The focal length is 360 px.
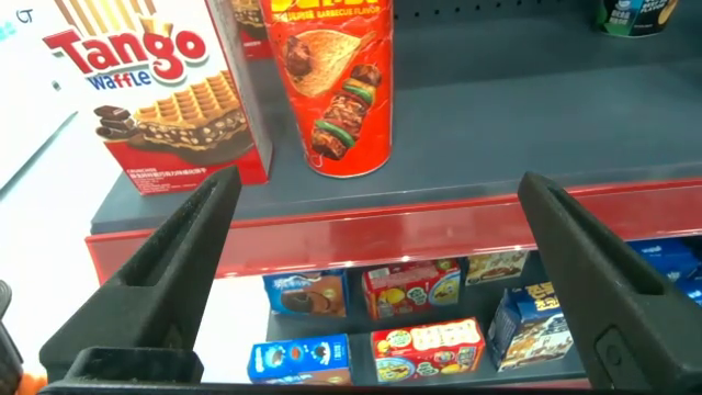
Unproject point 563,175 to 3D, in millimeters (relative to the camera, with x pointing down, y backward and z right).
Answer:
(-17, -233, 139)

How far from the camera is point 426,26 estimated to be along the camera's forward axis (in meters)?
0.414

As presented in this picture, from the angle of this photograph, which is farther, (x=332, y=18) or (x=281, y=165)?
(x=281, y=165)

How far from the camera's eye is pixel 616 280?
0.081 m

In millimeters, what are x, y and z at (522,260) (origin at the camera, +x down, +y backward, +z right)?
(101, -606, 291)

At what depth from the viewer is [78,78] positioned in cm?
18.3

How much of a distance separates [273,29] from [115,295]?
159 mm

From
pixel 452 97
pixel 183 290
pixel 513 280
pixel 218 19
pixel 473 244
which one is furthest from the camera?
pixel 513 280

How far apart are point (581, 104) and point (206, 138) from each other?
0.939ft

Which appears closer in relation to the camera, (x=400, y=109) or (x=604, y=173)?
(x=604, y=173)

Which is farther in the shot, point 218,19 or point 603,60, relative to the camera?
point 603,60

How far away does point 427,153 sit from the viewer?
10.14 inches

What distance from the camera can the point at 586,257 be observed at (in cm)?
8.9

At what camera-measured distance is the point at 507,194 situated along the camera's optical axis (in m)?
0.230

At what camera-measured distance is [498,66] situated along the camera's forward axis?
33.9 cm

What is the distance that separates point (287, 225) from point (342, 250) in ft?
0.129

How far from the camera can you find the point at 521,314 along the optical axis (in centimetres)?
43.6

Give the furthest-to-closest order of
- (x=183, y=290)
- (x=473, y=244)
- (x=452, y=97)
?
(x=452, y=97), (x=473, y=244), (x=183, y=290)

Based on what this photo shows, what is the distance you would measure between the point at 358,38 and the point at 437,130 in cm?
10.9

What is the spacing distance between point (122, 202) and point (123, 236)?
0.028 meters

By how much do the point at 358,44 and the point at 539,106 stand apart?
0.575 feet

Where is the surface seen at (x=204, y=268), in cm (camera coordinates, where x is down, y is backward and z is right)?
(1.9, -9.8, -4.0)

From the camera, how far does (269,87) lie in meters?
0.339
